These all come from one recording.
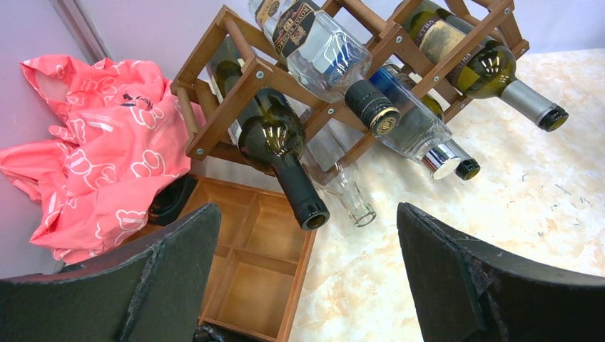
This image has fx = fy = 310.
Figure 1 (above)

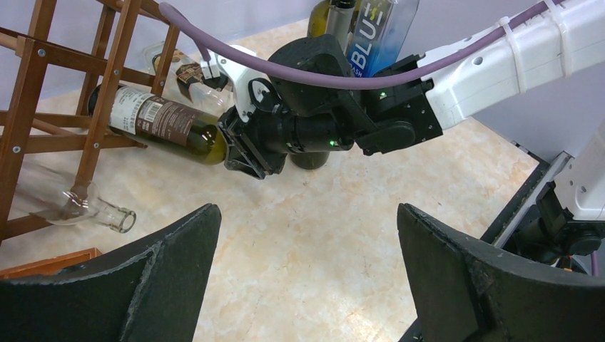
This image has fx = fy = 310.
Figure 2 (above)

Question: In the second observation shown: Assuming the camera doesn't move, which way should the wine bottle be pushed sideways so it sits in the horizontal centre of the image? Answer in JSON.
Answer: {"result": "right"}

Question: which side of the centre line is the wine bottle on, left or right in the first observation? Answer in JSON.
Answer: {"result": "right"}

